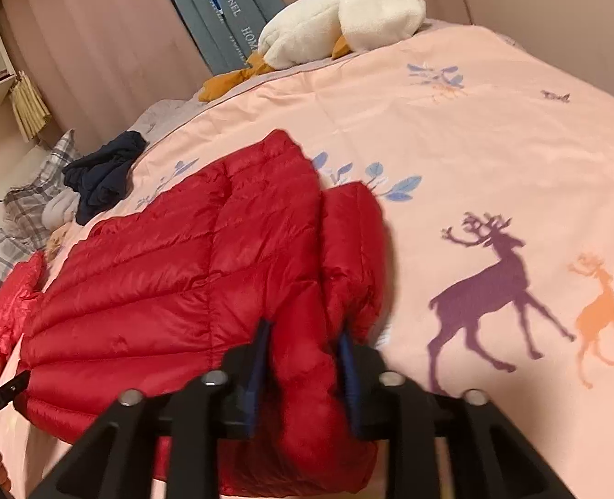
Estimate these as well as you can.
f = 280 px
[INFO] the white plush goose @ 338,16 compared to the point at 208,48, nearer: the white plush goose @ 338,16
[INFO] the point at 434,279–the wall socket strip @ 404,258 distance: no wall socket strip in this image
